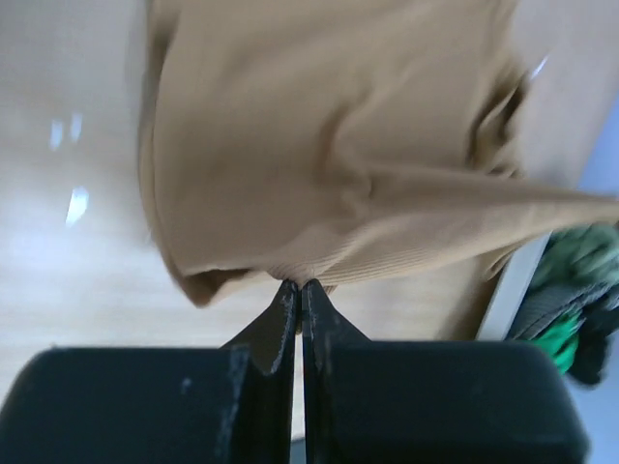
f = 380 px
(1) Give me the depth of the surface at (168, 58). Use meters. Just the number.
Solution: 0.220
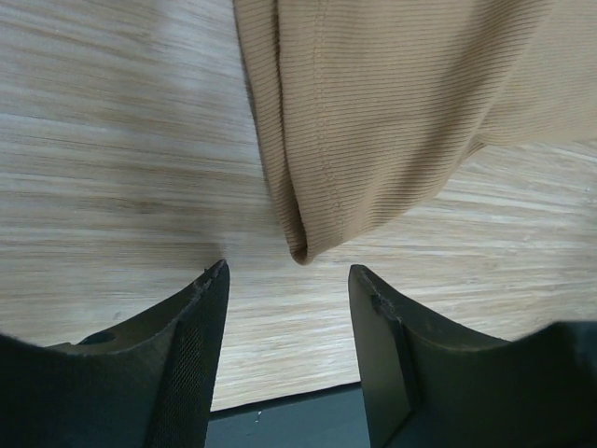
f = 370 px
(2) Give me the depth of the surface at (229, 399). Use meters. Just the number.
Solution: 0.190
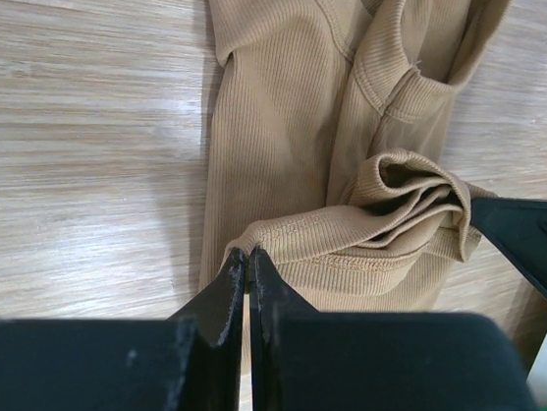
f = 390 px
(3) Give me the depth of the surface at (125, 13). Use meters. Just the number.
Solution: 0.146
